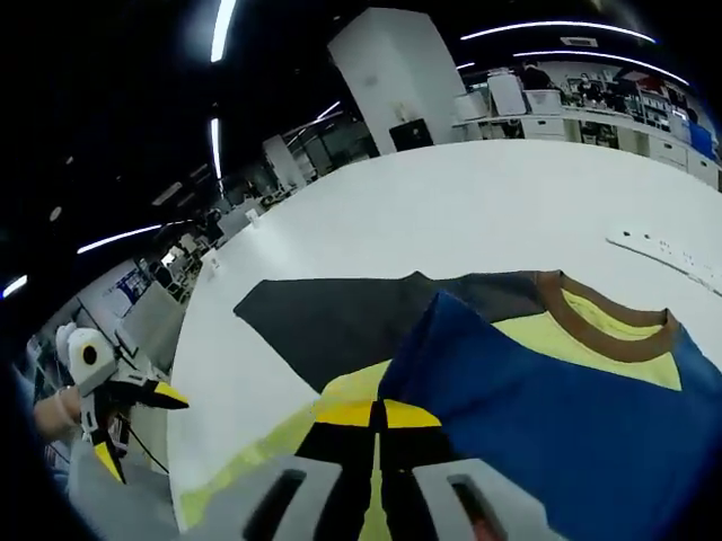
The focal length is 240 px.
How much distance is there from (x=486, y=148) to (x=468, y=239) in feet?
1.74

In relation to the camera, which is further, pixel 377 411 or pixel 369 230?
pixel 369 230

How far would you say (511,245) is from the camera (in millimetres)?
225

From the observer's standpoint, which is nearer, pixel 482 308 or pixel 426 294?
pixel 482 308

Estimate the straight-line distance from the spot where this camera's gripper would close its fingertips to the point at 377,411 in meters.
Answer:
0.03

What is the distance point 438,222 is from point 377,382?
24.6 centimetres

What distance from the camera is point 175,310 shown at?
1.16 metres

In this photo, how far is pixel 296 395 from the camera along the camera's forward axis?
193 millimetres

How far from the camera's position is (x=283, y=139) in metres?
4.34

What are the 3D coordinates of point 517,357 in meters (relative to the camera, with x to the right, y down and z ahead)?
(0.089, 0.043, 0.123)

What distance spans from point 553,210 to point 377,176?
61.3cm

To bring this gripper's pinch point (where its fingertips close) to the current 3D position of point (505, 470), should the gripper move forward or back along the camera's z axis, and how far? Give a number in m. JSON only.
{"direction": "back", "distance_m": 0.043}

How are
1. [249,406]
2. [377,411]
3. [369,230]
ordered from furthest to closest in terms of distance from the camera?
[369,230] > [249,406] > [377,411]

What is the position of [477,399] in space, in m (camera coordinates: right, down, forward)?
(0.059, 0.063, 0.115)

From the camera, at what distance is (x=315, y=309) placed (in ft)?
0.92

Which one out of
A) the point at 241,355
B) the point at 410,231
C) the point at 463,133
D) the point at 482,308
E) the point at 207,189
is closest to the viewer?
the point at 482,308

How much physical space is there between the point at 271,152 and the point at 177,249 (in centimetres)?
289.1

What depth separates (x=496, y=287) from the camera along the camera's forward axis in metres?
0.18

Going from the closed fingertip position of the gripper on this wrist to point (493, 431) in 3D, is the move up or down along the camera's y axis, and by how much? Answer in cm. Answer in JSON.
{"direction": "down", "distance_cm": 2.5}

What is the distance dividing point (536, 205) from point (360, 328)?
0.28 meters

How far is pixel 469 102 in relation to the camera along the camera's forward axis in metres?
1.56

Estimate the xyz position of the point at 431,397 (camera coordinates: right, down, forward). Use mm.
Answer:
(31, 59, 116)

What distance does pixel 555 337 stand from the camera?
124mm

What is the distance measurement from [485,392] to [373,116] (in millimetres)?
3027

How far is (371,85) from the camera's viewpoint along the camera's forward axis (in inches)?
77.74

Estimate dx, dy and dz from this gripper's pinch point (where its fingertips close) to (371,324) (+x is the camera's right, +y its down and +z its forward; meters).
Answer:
(-0.012, -0.021, 0.094)

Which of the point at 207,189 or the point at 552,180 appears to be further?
the point at 207,189
